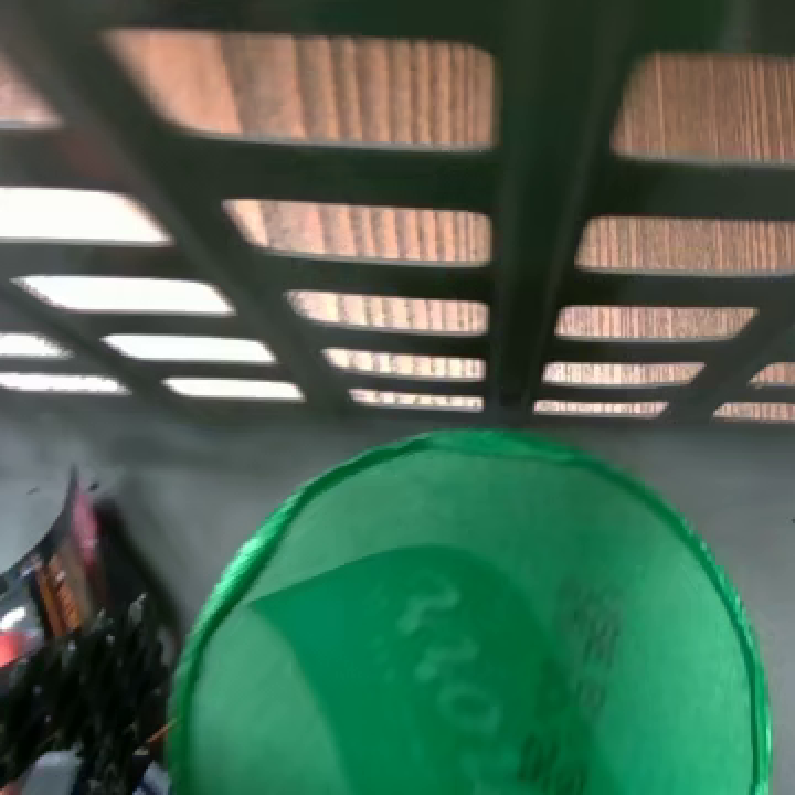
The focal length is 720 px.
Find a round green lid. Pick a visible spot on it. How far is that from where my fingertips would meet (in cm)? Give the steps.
Where the fingertips would meet: at (498, 653), depth ≈ 9.5 cm
Round green lid: at (471, 637), depth ≈ 7.8 cm
Ahead = object depth − fingertip depth = 7.8 − 9.5 = -1.7 cm
Right of the fingertips ≈ -0.3 cm
Down from the fingertips ≈ -0.8 cm
Straight-line distance = √(ahead² + right² + down²) = √((-1.7)² + (-0.3)² + (-0.8)²) = 1.9 cm
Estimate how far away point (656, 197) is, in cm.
7.0
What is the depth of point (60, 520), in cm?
15.8
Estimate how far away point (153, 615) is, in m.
0.155
